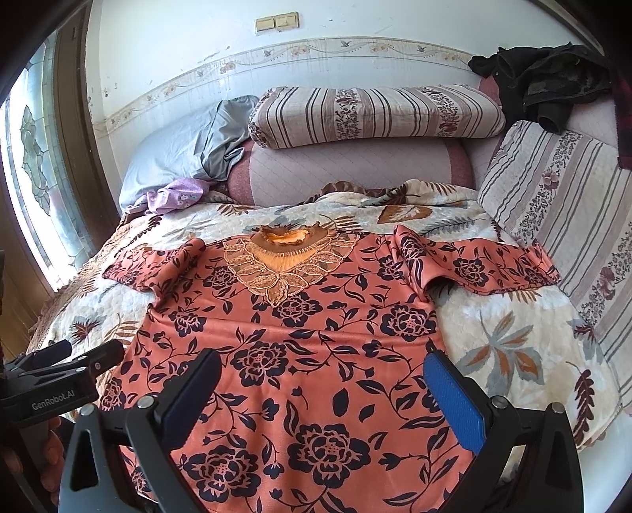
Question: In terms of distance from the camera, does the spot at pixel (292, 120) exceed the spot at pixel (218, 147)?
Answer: no

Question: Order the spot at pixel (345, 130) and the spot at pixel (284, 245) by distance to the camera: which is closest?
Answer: the spot at pixel (284, 245)

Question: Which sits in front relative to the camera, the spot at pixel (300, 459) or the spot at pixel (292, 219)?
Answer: the spot at pixel (300, 459)

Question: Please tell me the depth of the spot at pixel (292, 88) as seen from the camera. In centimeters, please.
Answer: about 59.1 centimeters

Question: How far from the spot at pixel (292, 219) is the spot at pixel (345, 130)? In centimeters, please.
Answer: about 28.0 centimeters

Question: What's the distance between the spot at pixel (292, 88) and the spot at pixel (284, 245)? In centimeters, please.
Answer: about 54.5 centimeters

